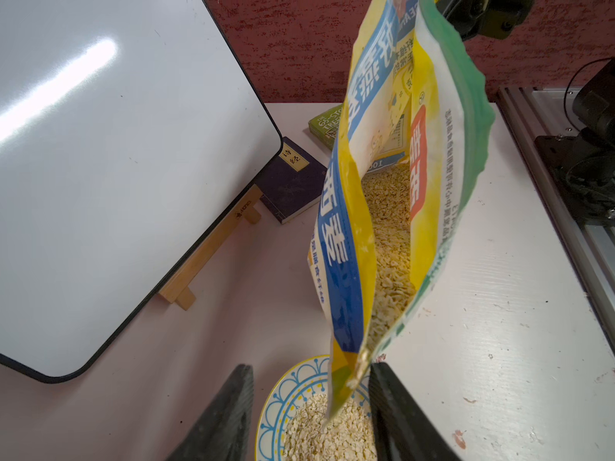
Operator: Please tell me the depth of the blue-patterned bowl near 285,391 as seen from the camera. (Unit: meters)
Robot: ~0.236 meters
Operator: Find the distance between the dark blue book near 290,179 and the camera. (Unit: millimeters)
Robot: ~477 millimeters
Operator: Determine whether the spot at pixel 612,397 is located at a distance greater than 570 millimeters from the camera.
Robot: no
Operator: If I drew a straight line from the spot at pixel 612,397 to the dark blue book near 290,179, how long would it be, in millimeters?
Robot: ~463 millimeters
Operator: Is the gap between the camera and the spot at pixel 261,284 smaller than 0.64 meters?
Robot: yes
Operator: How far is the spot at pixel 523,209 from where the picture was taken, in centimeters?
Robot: ~38.9 centimeters
